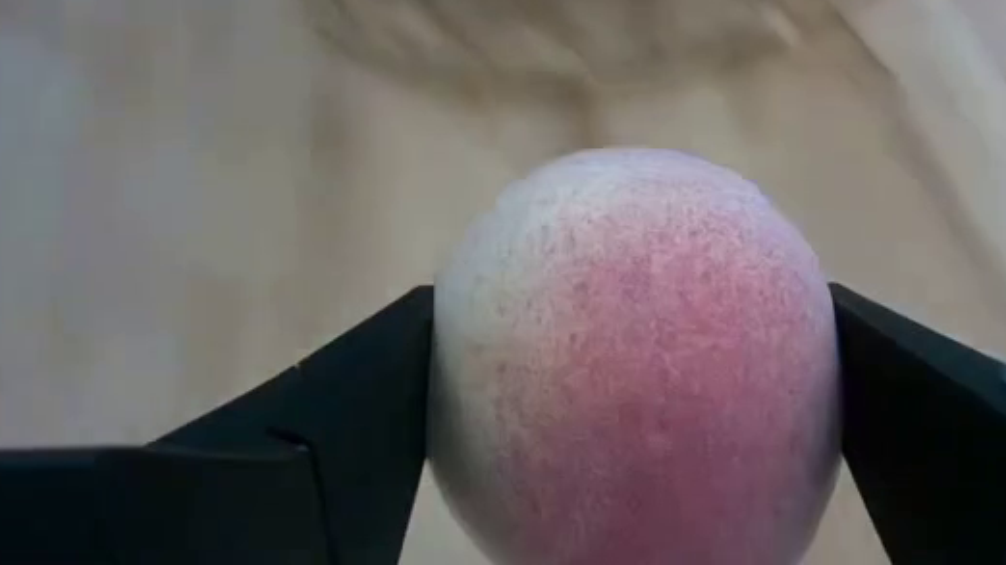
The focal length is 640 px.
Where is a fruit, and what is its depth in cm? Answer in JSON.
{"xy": [636, 407], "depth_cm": 7.9}
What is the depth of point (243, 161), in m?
0.254
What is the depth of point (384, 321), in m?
0.091
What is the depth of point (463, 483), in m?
0.086
